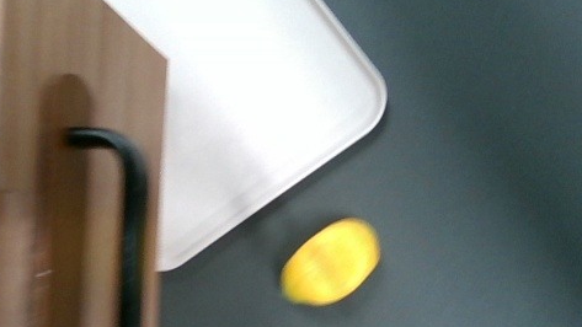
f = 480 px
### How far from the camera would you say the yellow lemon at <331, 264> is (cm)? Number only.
37

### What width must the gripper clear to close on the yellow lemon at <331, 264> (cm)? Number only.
5

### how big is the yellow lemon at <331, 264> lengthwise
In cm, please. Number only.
9

